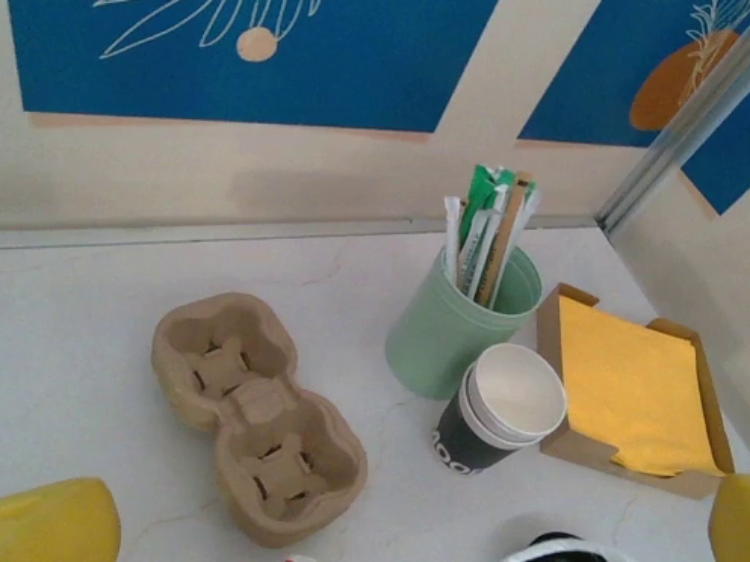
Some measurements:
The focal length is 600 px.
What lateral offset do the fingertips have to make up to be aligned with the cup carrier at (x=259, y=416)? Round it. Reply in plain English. Taken left-right from the claw, the cup carrier at (x=259, y=416) is located 12 cm left.
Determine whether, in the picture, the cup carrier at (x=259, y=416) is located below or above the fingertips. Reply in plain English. In the picture, the cup carrier at (x=259, y=416) is above the fingertips.
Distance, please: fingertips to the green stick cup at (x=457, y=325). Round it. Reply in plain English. The gap from the gripper tips to the green stick cup at (x=457, y=325) is around 45 cm.
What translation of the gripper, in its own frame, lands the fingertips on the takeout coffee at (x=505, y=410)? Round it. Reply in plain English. In the end effector's own frame, reaching the takeout coffee at (x=505, y=410) takes a move of 8 cm right, 23 cm down and 33 cm forward.
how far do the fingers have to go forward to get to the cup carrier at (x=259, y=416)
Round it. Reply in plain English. Looking down the gripper's axis, the fingertips are behind the cup carrier at (x=259, y=416) by 31 cm.
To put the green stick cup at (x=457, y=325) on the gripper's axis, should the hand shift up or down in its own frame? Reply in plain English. For pointing at the green stick cup at (x=457, y=325), the required vertical shift in the gripper's frame is down.
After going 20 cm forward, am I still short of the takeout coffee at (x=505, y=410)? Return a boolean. True
